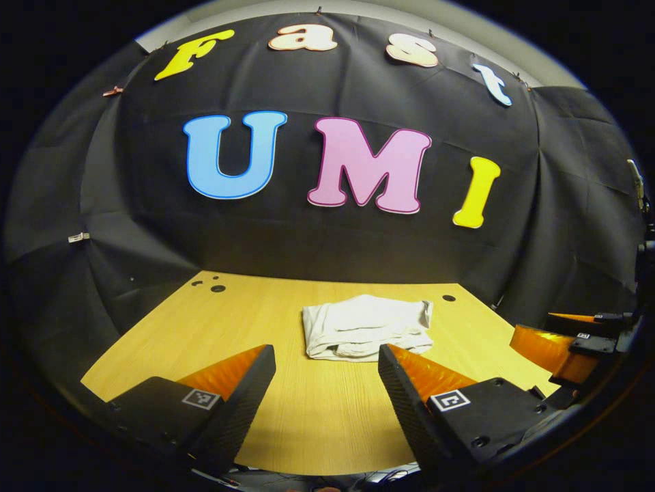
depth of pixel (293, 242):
717 mm.
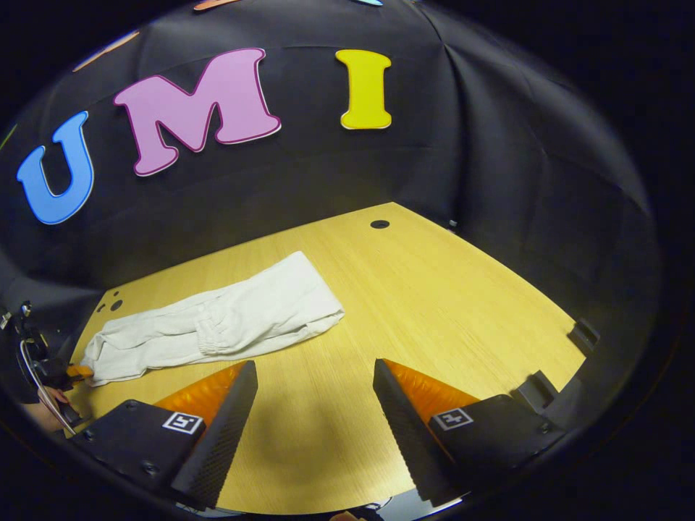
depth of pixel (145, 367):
262 mm.
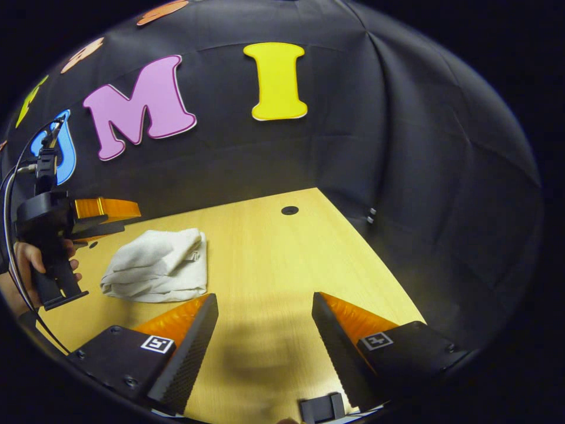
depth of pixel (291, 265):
384 mm.
